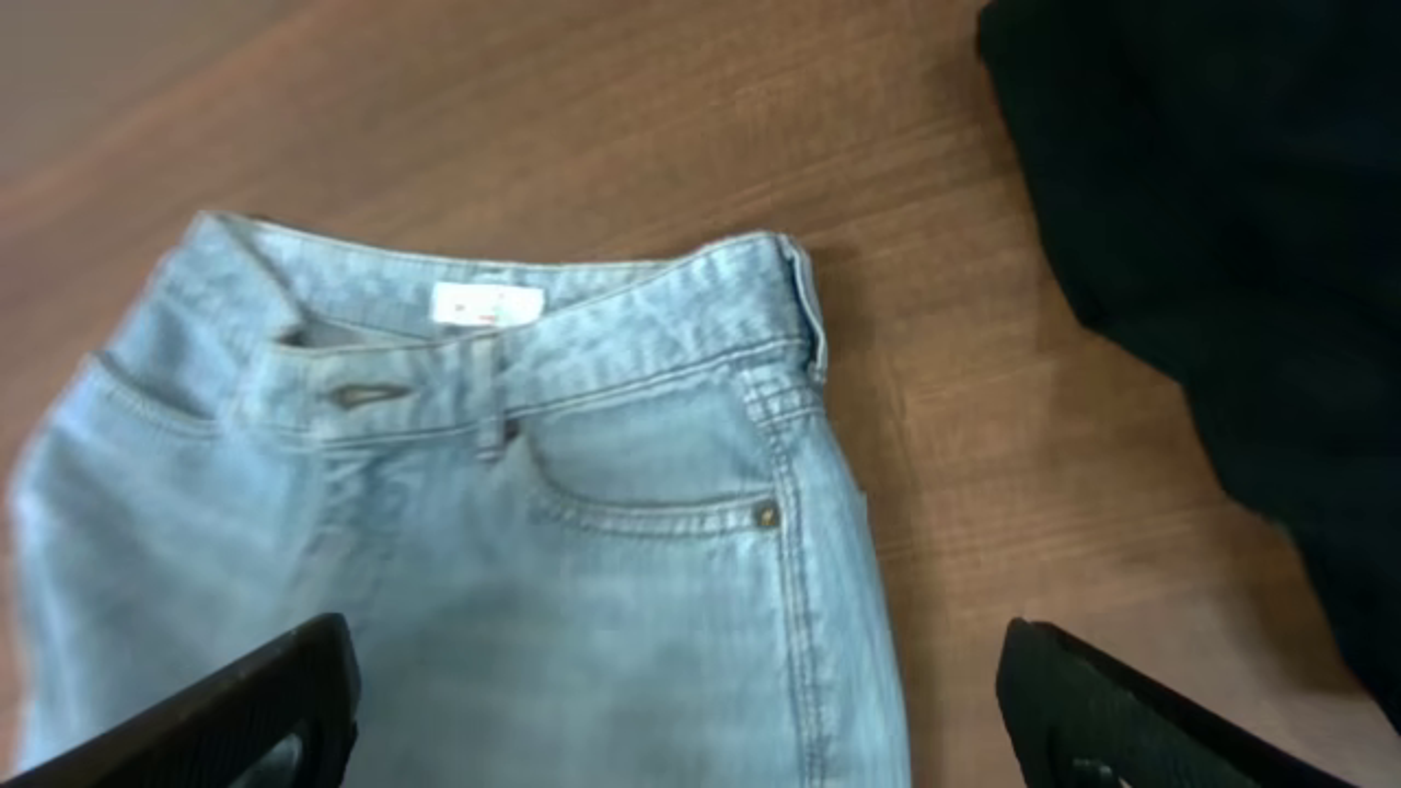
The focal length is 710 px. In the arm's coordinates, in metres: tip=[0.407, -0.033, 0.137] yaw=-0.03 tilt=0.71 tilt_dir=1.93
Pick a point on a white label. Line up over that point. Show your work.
White label: pixel (469, 305)
Spot straight below the gripper: (833, 594)
Gap right in the picture ~ -0.151 m
Gap up in the picture ~ 0.115 m
Picture right, in the arm's axes = (cos(yaw), sin(yaw)) = (cos(-0.03), sin(-0.03)) = (1.000, -0.030)
Picture up, in the arm's axes = (-sin(yaw), cos(yaw)) = (0.030, 1.000)
Move = gap right * picture right + gap up * picture up = -0.151 * (1.000, -0.030) + 0.115 * (0.030, 1.000) = (-0.148, 0.120) m
Goal = tip + move = (0.407, -0.033) + (-0.148, 0.120) = (0.259, 0.087) m
Distance to move = sqrt((-0.148)**2 + 0.120**2) = 0.191 m
Lined up before moving (within 0.02 m)? 0.191 >= 0.02, so no
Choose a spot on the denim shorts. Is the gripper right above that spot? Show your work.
Denim shorts: pixel (548, 489)
Spot straight below the gripper: (833, 594)
Gap right in the picture ~ -0.106 m
Gap up in the picture ~ 0.036 m
Picture right, in the arm's axes = (cos(yaw), sin(yaw)) = (cos(-0.03), sin(-0.03)) = (1.000, -0.030)
Picture up, in the arm's axes = (-sin(yaw), cos(yaw)) = (0.030, 1.000)
Move = gap right * picture right + gap up * picture up = -0.106 * (1.000, -0.030) + 0.036 * (0.030, 1.000) = (-0.105, 0.039) m
Goal = tip + move = (0.407, -0.033) + (-0.105, 0.039) = (0.302, 0.006) m
Distance to move = sqrt((-0.105)**2 + 0.039**2) = 0.112 m
Lined up (within 0.02 m)? 0.112 >= 0.02, so no
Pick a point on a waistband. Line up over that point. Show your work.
Waistband: pixel (649, 318)
Spot straight below the gripper: (833, 594)
Gap right in the picture ~ -0.062 m
Gap up in the picture ~ 0.095 m
Picture right, in the arm's axes = (cos(yaw), sin(yaw)) = (cos(-0.03), sin(-0.03)) = (1.000, -0.030)
Picture up, in the arm's axes = (-sin(yaw), cos(yaw)) = (0.030, 1.000)
Move = gap right * picture right + gap up * picture up = -0.062 * (1.000, -0.030) + 0.095 * (0.030, 1.000) = (-0.059, 0.097) m
Goal = tip + move = (0.407, -0.033) + (-0.059, 0.097) = (0.348, 0.064) m
Distance to move = sqrt((-0.059)**2 + 0.097**2) = 0.114 m
Lined up before moving (within 0.02 m)? 0.114 >= 0.02, so no
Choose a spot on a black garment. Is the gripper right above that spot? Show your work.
Black garment: pixel (1205, 110)
Spot straight below the gripper: (833, 594)
Gap right in the picture ~ 0.100 m
Gap up in the picture ~ 0.115 m
Picture right, in the arm's axes = (cos(yaw), sin(yaw)) = (cos(-0.03), sin(-0.03)) = (1.000, -0.030)
Picture up, in the arm's axes = (-sin(yaw), cos(yaw)) = (0.030, 1.000)
Move = gap right * picture right + gap up * picture up = 0.100 * (1.000, -0.030) + 0.115 * (0.030, 1.000) = (0.103, 0.112) m
Goal = tip + move = (0.407, -0.033) + (0.103, 0.112) = (0.510, 0.079) m
Distance to move = sqrt(0.103**2 + 0.112**2) = 0.152 m
Lined up (within 0.02 m)? 0.152 >= 0.02, so no
